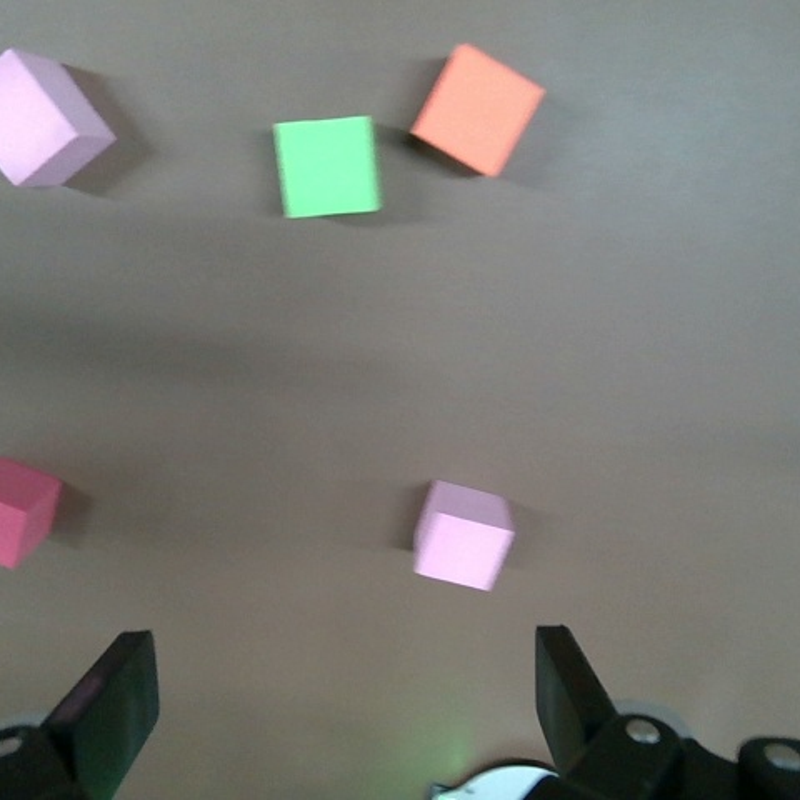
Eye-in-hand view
Prompt: If the robot picked up the orange block seen at (475, 109), which horizontal direction would it need to carry it to reach the green block seen at (327, 165)?
Response: left

Prompt: Which way in the image should the gripper move, vertically, to close in on the orange block seen at (475, 109)? Reply with up or down.
Response: up

Prompt: Looking at the photo, should the gripper move up or down to increase its distance from the green block seen at (327, 165)?
Response: down

Prompt: Does pushing the gripper 21 cm ahead make its fingertips overshoot the orange block seen at (475, 109)? Return a boolean.
Response: False

Prompt: Will moving the gripper forward by 57 cm undershoot the green block seen at (327, 165) at the fingertips? Return a boolean.
Response: False

